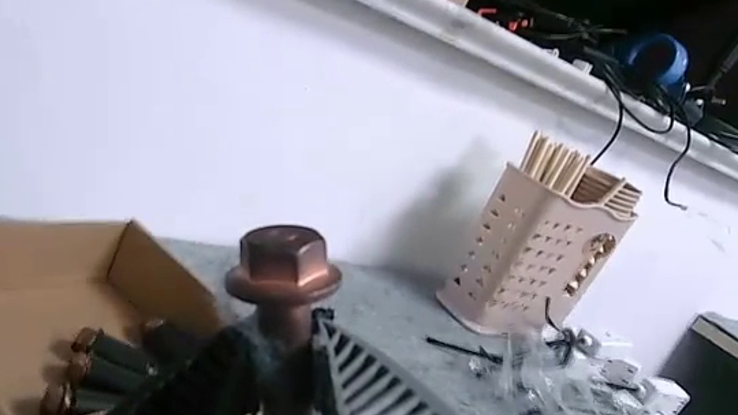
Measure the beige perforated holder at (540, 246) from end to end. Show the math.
Physical span ≈ 14.9 cm
Edge pixels: (494, 332), (568, 198)
Span in the image = √((568 - 494)² + (332 - 198)²) = 153 px
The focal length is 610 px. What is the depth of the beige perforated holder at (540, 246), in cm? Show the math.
Distance = focal length · physical span / span in the image = 610 · 14.9 / 153 = 59.4 cm
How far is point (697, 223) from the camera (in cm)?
88.6
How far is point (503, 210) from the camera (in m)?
0.58
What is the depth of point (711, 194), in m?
0.86
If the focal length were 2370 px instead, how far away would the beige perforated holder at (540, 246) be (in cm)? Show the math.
Distance = focal length · physical span / span in the image = 2370 · 14.9 / 153 = 230.8 cm
